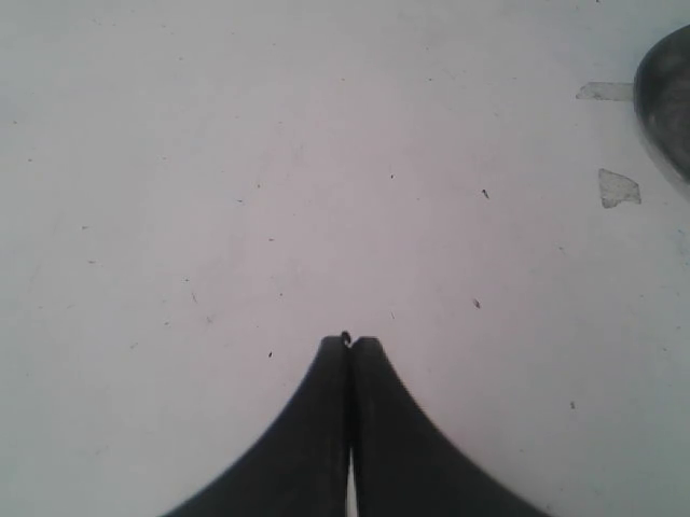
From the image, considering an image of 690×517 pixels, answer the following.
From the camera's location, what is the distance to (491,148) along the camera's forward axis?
347mm

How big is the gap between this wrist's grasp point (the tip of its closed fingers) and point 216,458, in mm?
147

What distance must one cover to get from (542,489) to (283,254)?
173 millimetres

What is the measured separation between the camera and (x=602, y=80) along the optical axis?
1.245 feet

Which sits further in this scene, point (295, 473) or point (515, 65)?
point (515, 65)

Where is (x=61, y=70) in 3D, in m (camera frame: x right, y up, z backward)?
(-0.239, 0.139, -0.456)

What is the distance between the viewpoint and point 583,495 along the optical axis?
0.217 m

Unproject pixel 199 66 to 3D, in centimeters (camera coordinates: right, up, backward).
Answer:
(-11.9, 14.0, -44.3)

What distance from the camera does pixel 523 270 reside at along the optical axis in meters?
0.287

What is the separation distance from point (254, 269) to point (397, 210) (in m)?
0.092

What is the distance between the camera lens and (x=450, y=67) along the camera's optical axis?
408mm

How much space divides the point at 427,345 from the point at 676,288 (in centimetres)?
13.2

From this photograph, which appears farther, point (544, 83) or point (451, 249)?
point (544, 83)

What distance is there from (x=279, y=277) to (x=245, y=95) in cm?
17.9

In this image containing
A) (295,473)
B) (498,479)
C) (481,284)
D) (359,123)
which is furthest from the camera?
(359,123)

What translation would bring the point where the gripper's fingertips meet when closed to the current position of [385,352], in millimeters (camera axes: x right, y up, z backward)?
(19, -26, -141)

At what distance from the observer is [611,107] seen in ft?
1.180

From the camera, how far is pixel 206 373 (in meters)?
0.263

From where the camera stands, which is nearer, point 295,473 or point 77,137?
point 295,473

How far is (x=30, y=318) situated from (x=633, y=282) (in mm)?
320

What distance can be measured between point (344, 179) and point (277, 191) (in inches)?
1.72

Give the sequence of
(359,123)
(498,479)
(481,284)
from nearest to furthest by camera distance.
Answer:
(498,479), (481,284), (359,123)

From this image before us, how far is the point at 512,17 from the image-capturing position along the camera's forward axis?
44.6 centimetres

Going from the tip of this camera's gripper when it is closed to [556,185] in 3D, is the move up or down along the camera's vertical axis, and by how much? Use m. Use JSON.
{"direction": "up", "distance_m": 0.061}

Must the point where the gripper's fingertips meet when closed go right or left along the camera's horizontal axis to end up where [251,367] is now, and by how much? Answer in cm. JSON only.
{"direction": "left", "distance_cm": 4.7}

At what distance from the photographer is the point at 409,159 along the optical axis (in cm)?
34.7

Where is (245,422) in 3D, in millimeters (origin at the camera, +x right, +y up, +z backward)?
(-45, -87, -246)
